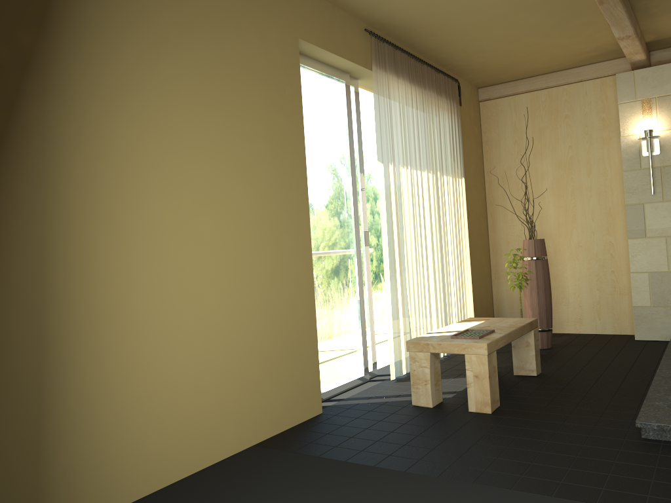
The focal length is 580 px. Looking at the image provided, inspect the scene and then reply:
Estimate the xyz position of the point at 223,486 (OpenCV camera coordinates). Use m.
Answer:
(-0.48, 1.05, 2.51)

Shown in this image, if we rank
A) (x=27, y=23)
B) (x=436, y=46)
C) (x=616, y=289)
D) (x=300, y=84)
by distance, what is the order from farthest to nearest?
(x=616, y=289), (x=436, y=46), (x=300, y=84), (x=27, y=23)

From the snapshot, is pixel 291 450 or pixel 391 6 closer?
pixel 291 450

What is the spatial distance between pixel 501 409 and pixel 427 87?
2892 mm

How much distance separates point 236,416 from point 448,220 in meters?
3.01

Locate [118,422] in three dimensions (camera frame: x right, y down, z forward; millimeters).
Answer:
(-887, 733, 2373)

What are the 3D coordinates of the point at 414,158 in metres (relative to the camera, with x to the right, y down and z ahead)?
(0.65, -0.69, 4.77)

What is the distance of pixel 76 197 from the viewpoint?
228 cm

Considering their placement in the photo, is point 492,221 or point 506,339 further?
point 492,221

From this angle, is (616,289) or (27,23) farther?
(616,289)

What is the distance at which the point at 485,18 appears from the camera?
4.36 m

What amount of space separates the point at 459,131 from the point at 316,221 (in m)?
2.42

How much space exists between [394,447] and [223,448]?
2.75 feet

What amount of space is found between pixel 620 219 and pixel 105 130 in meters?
4.89

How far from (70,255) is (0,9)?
0.92 meters

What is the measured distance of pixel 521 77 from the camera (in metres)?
6.04

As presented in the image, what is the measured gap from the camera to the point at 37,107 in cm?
217

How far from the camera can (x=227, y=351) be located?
291cm

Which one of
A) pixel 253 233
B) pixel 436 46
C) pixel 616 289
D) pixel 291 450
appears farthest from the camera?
pixel 616 289

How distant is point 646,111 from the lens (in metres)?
5.04

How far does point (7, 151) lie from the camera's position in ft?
6.78

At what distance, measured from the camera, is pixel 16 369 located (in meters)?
2.05

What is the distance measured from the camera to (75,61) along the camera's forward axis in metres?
2.31
